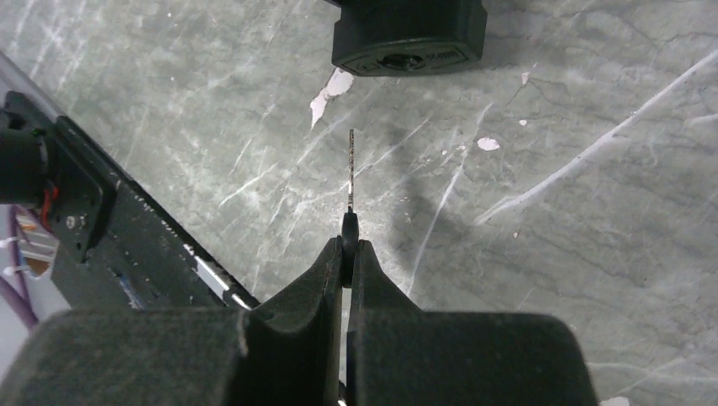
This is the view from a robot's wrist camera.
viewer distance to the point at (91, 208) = 0.279 m
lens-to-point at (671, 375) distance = 0.121 m
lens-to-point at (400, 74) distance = 0.155 m
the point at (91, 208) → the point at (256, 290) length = 0.170 m
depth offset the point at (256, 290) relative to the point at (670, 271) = 0.088 m
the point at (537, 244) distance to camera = 0.141 m
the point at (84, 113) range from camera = 0.304 m
